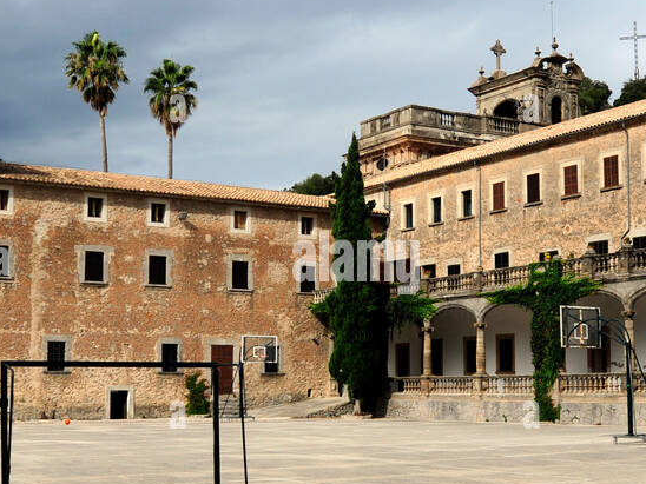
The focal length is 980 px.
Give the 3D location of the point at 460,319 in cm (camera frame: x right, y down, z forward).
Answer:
(666, 378, 4718)

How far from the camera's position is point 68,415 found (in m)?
42.3

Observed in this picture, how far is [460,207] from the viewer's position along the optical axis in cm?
4742

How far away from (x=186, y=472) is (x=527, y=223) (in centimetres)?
2980

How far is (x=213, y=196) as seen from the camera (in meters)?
47.4

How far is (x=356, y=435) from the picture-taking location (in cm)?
3013

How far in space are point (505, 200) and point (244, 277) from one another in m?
13.1

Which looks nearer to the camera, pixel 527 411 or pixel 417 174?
pixel 527 411

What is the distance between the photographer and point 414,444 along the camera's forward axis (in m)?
24.4

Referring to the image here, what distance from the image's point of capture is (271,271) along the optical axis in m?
49.0

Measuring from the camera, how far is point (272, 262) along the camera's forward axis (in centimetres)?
4915

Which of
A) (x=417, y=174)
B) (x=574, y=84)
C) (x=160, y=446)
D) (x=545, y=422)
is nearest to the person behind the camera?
(x=160, y=446)

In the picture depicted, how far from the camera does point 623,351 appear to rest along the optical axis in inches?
1482

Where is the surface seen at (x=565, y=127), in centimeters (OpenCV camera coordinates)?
(1059, -495, 4303)

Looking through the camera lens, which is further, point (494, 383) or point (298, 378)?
point (298, 378)

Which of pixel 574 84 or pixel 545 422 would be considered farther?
pixel 574 84

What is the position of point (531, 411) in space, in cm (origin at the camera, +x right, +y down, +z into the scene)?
(798, 650, 3698)

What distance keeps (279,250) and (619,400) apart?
20.7 meters

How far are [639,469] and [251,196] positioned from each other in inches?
1345

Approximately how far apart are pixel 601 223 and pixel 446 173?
1003cm

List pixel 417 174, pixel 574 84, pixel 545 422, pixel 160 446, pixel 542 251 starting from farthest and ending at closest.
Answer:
pixel 574 84 > pixel 417 174 > pixel 542 251 > pixel 545 422 > pixel 160 446

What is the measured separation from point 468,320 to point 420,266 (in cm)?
439

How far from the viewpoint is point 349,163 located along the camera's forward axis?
47.5m
